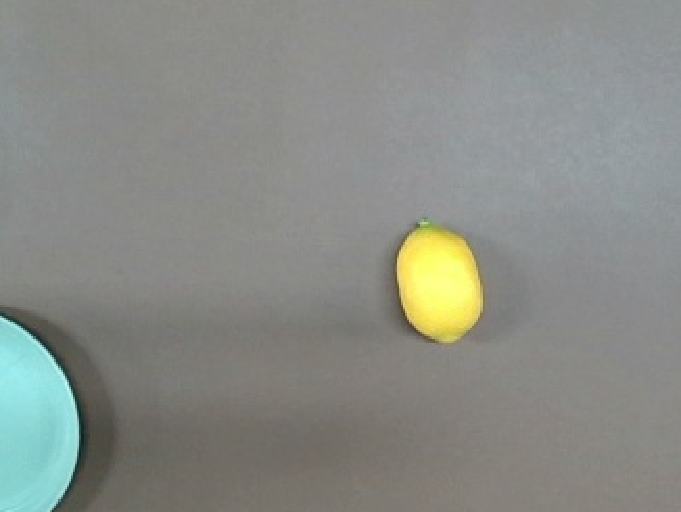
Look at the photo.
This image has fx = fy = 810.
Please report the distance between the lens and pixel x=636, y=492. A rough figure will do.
62 cm

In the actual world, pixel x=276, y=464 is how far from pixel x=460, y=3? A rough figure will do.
39 cm

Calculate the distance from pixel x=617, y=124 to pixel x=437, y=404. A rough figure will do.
26 cm

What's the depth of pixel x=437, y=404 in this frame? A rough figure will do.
64 cm

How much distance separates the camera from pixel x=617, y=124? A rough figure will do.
61 cm

